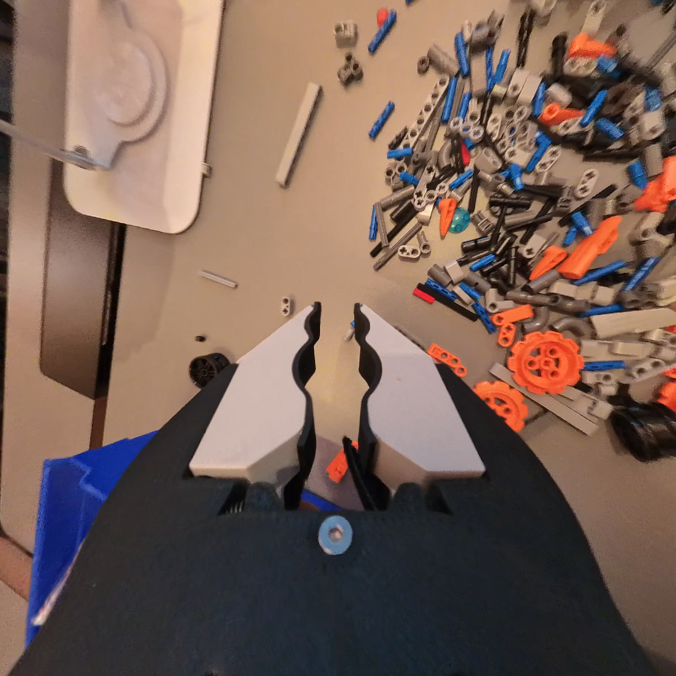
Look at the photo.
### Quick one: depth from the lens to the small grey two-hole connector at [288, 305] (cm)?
23.2

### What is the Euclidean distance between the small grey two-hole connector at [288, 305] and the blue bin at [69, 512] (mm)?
233

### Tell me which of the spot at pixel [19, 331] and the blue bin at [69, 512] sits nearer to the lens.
blue bin at [69, 512]

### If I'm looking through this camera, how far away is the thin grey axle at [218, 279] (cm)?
25.1

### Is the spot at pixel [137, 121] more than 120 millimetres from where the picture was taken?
Yep.

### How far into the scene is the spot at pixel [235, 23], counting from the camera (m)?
0.222

